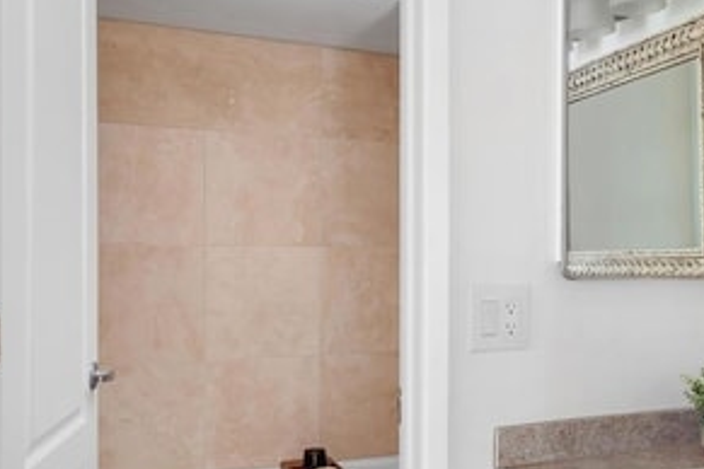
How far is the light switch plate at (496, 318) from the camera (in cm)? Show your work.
Edge pixels: (497, 285), (497, 351)
Actual size ≈ 11.9 cm
Size in the image = 351 - 285 = 66 px
Focal length ≈ 750 px
Depth = focal length · actual size / size in the image = 750 · 11.9 / 66 = 135.2 cm
